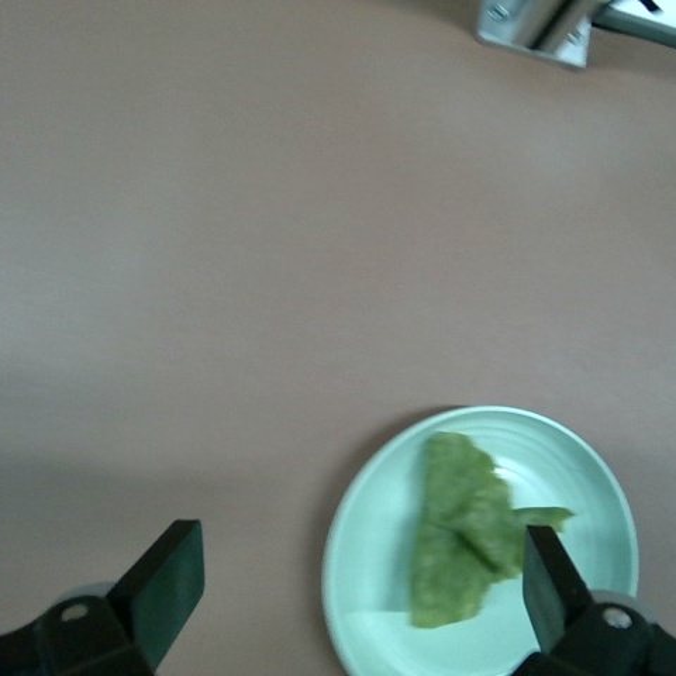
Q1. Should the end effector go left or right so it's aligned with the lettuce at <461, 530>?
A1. right

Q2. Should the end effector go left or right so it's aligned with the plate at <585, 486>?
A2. right

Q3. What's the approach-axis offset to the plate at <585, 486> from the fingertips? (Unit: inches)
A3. about 7.2in

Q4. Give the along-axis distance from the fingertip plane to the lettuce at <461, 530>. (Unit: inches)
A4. about 6.3in

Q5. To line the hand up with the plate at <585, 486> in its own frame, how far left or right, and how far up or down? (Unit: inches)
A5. right 5.1in; down 1.8in

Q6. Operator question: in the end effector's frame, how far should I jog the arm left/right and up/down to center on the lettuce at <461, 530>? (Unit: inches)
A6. right 1.9in; down 2.5in

